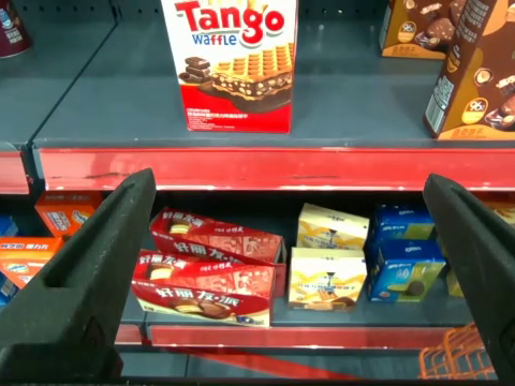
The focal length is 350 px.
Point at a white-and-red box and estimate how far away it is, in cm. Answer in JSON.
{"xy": [232, 35], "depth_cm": 30.3}
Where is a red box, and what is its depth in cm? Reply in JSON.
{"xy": [199, 277], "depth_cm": 57.4}
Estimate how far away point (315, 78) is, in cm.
43.7
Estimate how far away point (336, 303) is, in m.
0.65
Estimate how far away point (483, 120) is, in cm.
34.1
